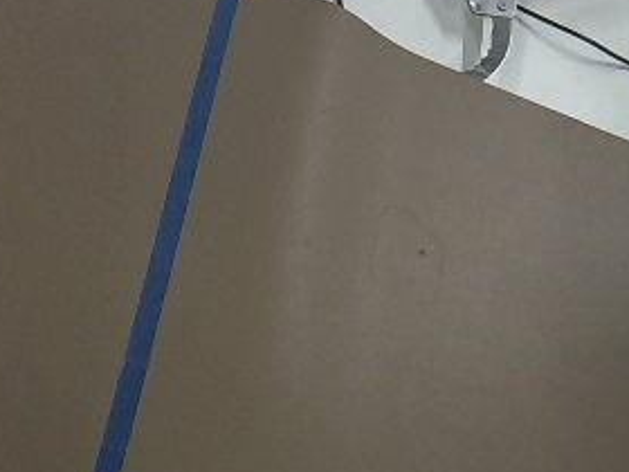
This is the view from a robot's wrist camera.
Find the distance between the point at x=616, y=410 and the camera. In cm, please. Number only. 50.8
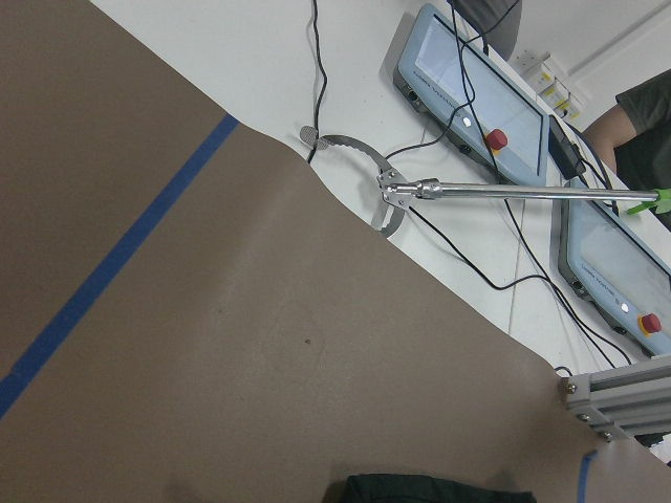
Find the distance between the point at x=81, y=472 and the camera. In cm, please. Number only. 21.6
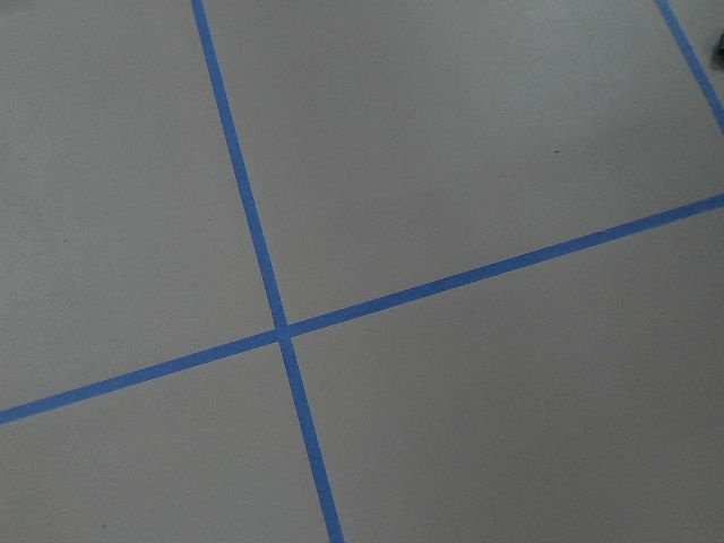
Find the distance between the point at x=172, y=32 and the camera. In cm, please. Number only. 48.1
